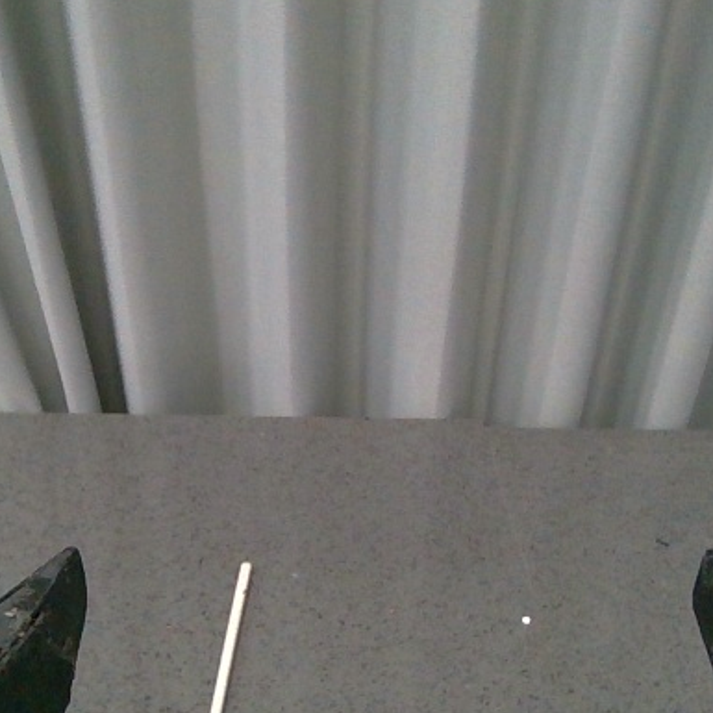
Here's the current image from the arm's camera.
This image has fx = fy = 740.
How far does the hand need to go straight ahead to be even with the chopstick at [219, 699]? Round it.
20 cm
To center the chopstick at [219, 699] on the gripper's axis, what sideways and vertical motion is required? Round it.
Left by 6 cm and down by 28 cm
